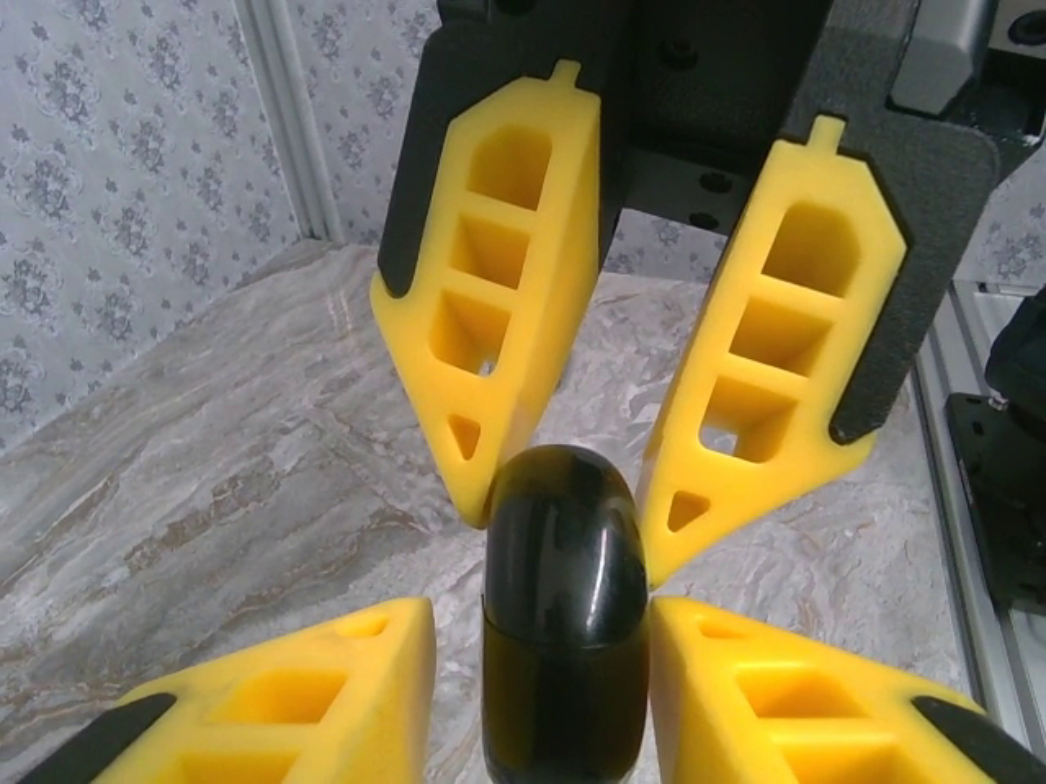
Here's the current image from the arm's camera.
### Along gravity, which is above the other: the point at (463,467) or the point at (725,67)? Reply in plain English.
It's the point at (725,67).

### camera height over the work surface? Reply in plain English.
It's 0.344m up.

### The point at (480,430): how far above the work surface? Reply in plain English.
It's 0.281m up.

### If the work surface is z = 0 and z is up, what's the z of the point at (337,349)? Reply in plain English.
Its height is 0.000m.

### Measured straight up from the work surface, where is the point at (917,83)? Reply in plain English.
Its height is 0.323m.

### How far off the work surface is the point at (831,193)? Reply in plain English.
Its height is 0.313m.

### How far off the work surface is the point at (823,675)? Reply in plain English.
It's 0.279m up.

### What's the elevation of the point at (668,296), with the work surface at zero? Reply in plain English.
It's 0.000m up.

